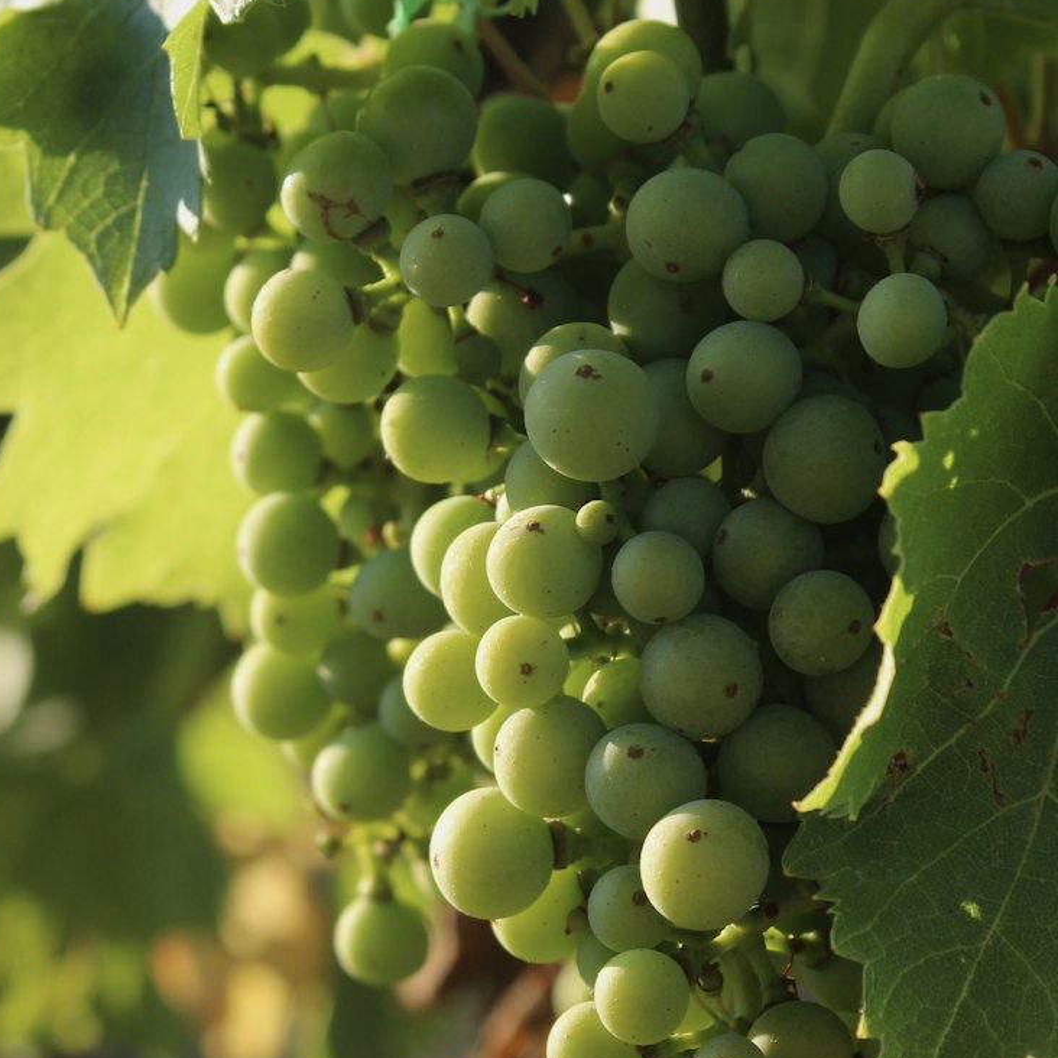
Question: Checking: how far is the bunch of green grapes at pixel (603,591) from the green grape at pixel (490,854) (cm)?
Answer: ~3.1 cm

Question: How far does the camera sit from the green grape at pixel (490,854) (cm)?
Answer: ~33.1 cm

Question: how far away is the spot at pixel (876,188) from the camera in this shot
(Unit: cm)
Answer: ~33.3 cm

Question: What's the z-distance of the bunch of green grapes at pixel (603,591) from the camera (cm)?
Answer: ~33.2 cm

Question: Estimate the distance from the camera to the spot at pixel (778,547). (Unit: cm)
Answer: ~32.6 cm

Question: Nearer to camera: the spot at pixel (125,474), or the spot at pixel (359,156)?
Answer: The spot at pixel (359,156)

Question: Report the point-to-point distance between the spot at pixel (876,188) and the spot at pixel (359,156). (Unit: cm)
Answer: ~5.9 cm

